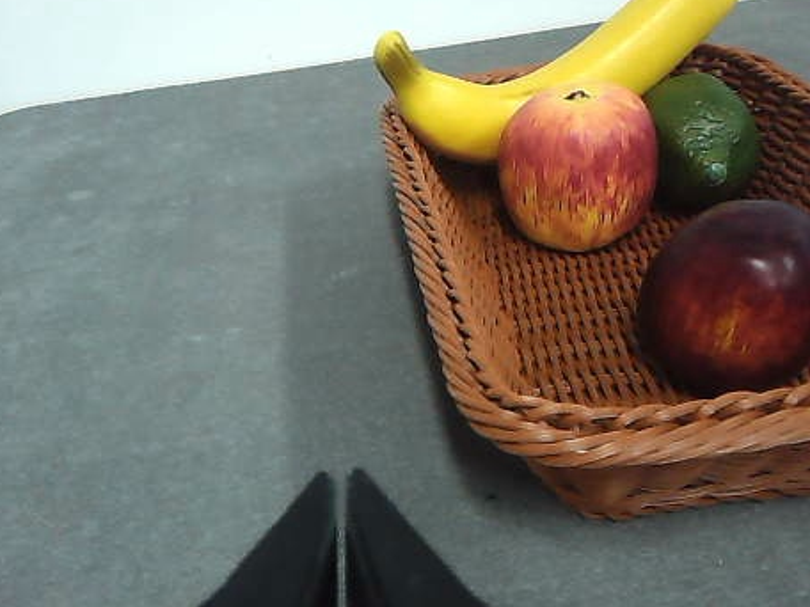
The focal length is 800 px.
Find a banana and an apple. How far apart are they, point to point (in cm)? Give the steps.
Banana: at (457, 114), depth ≈ 39.1 cm
Apple: at (579, 144), depth ≈ 34.0 cm
Difference in the image plane ≈ 5.1 cm
Depth difference = 39.1 - 34.0 = 5.1 cm
Straight-line distance = sqrt(difference in the image plane^2 + depth difference^2) = sqrt(5.1^2 + 5.1^2) = 7.2 cm
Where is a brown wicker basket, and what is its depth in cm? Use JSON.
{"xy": [547, 371], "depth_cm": 30.9}
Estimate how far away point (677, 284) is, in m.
0.273
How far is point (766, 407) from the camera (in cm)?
20.7
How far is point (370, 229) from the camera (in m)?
0.444
